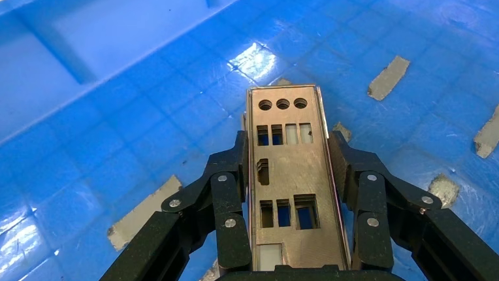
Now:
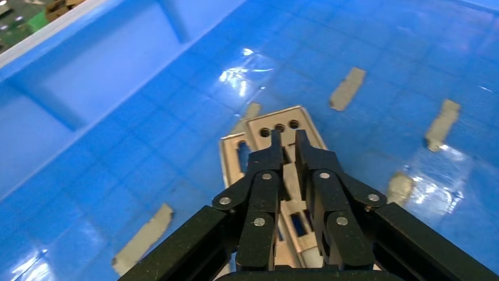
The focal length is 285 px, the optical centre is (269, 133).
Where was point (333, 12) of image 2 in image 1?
out of view
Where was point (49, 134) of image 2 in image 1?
[55, 84]
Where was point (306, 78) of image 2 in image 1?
[343, 61]
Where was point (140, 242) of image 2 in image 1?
[141, 215]
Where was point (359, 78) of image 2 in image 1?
[402, 68]
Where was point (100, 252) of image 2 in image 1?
[96, 220]
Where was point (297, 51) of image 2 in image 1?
[335, 31]
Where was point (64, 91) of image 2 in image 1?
[77, 37]
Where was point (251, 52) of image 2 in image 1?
[283, 26]
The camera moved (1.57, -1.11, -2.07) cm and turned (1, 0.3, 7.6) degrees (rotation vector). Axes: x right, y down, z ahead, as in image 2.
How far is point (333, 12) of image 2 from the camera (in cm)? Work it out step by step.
Same point in image 1: out of view, so can't triangulate
Depth ~ 26.2 cm
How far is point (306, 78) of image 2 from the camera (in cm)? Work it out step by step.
Same point in image 1: (343, 61)
Lens distortion: small
Without the rotation = (343, 61) rotated by (-1, -0.3, -7.6) degrees = (331, 57)
Parallax in x = 331 - 306 = 25 px
Pixels from centre = 331 - 269 = 62 px
Depth = (focal length * move right - pixels from centre * move ahead) / parallax = (285 * 1.57 - 62 * (-2.07)) / 25 = (447.45 - (-128.34)) / 25 = 575.79 / 25 = 23.0 cm
